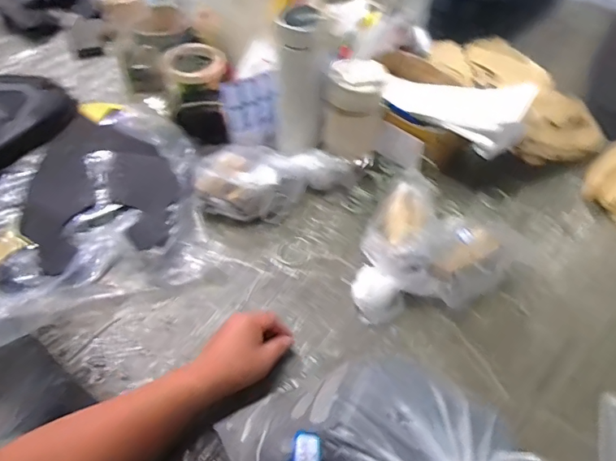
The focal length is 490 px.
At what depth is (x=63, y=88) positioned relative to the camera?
861 mm

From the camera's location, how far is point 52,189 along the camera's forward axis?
678mm

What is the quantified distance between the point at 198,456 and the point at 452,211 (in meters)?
0.47

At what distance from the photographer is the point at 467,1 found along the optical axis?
94.3 cm

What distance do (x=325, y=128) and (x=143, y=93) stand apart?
1.106ft

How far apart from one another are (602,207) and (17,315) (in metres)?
0.81

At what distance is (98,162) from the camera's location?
726mm

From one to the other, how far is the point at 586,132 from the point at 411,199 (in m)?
0.34

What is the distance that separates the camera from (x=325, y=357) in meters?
0.58

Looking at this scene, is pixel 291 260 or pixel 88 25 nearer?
pixel 291 260

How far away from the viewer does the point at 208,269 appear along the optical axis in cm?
65.0

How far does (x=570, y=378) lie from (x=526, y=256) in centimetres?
15.5

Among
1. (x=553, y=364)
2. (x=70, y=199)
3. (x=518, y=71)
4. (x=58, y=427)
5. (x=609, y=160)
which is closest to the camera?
(x=58, y=427)

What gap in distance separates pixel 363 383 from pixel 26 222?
19.86 inches

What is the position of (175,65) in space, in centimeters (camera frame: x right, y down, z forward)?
(-22.5, -28.2, 83.1)

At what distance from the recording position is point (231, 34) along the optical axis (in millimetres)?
916

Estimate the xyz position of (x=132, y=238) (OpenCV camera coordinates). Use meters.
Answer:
(-0.228, 0.010, 0.634)

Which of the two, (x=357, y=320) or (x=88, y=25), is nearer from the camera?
(x=357, y=320)

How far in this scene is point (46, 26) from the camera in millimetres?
952

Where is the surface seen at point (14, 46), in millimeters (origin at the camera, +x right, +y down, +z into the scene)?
(-565, -354, 936)

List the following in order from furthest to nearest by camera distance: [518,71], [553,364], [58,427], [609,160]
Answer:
1. [518,71]
2. [609,160]
3. [553,364]
4. [58,427]

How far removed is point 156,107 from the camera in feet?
2.81
